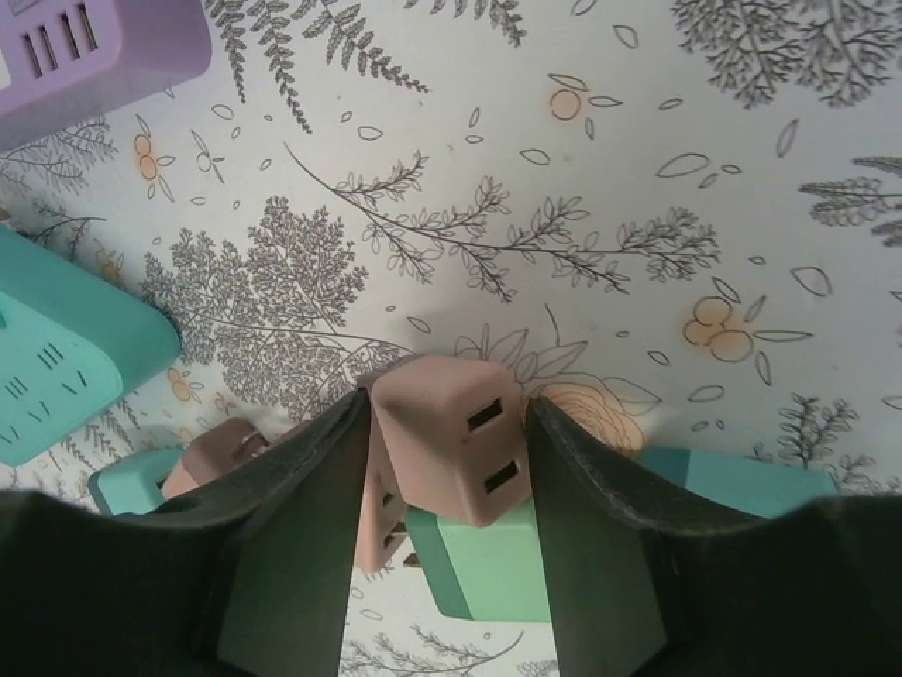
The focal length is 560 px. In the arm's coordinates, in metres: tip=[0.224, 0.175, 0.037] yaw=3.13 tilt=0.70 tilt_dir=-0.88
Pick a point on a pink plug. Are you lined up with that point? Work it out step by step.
Pink plug: at (454, 440)
Spot straight below the gripper: (447, 407)
Offset right in the image ≈ 0.008 m
Offset up in the image ≈ -0.002 m
Image right, in the arm's axes = (cos(yaw), sin(yaw)) = (cos(3.13), sin(3.13)) = (-1.000, 0.012)
Image up, in the arm's axes = (-sin(yaw), cos(yaw)) = (-0.012, -1.000)
Move = offset right · image right + offset up · image up = 0.008 · (-1.000, 0.012) + (-0.002) · (-0.012, -1.000) = (-0.008, 0.002) m
New position = tip + move = (0.224, 0.175) + (-0.008, 0.002) = (0.216, 0.177) m
Distance to move = √((-0.008)² + 0.002²) = 0.008 m
Lined up (within 0.02 m)? 0.008 < 0.02, so yes
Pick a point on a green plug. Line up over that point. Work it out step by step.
Green plug: at (499, 564)
Spot straight below the gripper: (447, 407)
Offset right in the image ≈ 0.017 m
Offset up in the image ≈ -0.046 m
Image right, in the arm's axes = (cos(yaw), sin(yaw)) = (cos(3.13), sin(3.13)) = (-1.000, 0.012)
Image up, in the arm's axes = (-sin(yaw), cos(yaw)) = (-0.012, -1.000)
Move = offset right · image right + offset up · image up = 0.017 · (-1.000, 0.012) + (-0.046) · (-0.012, -1.000) = (-0.016, 0.046) m
New position = tip + move = (0.224, 0.175) + (-0.016, 0.046) = (0.208, 0.221) m
Distance to move = √((-0.016)² + 0.046²) = 0.049 m
Lined up already (within 0.02 m)? 0.049 ≥ 0.02, so no
